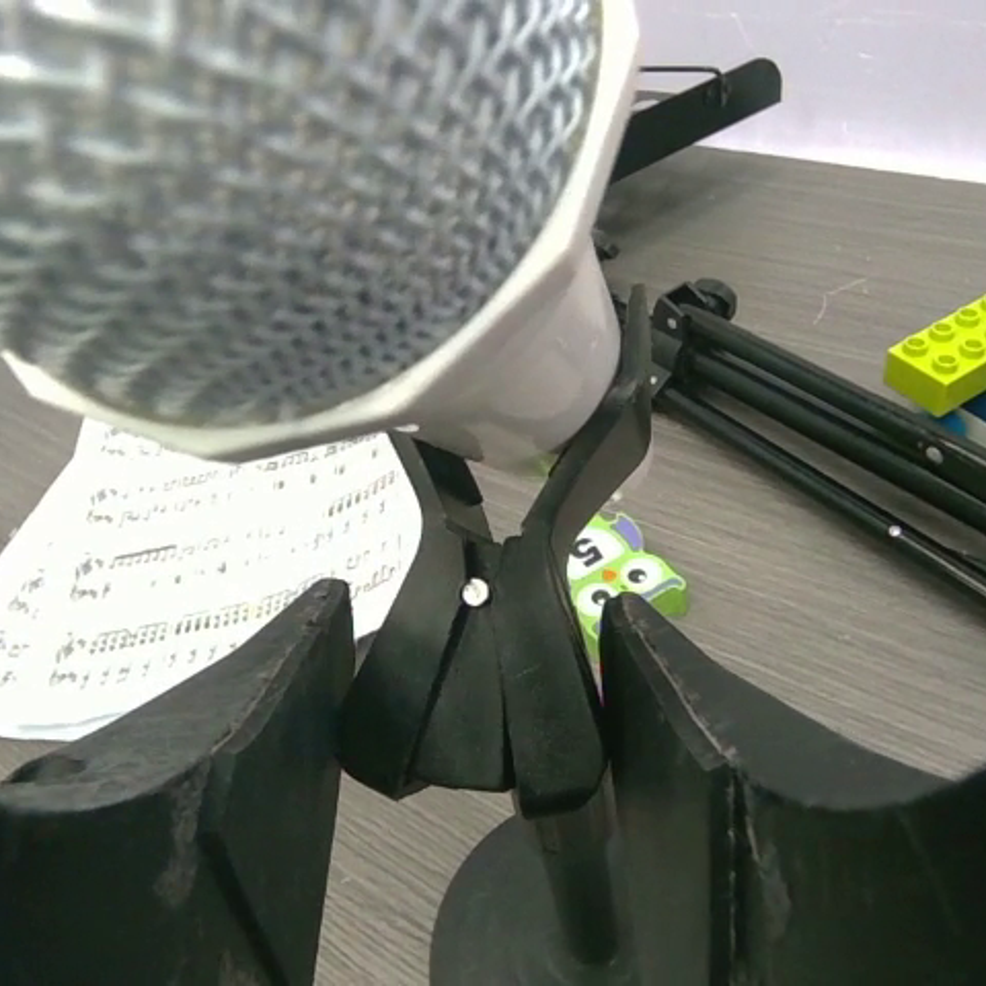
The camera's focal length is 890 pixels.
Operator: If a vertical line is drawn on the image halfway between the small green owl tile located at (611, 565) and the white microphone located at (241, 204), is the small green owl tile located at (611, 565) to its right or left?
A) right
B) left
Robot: A)
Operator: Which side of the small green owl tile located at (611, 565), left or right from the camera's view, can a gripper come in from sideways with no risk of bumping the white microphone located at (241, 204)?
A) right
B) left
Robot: A)
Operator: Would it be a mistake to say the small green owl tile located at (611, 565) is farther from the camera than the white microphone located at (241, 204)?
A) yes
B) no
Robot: B)
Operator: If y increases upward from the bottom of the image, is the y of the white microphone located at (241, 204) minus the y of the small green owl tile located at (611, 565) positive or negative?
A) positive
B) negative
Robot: A)
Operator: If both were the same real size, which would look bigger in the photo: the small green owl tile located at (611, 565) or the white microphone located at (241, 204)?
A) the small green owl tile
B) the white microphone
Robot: B)
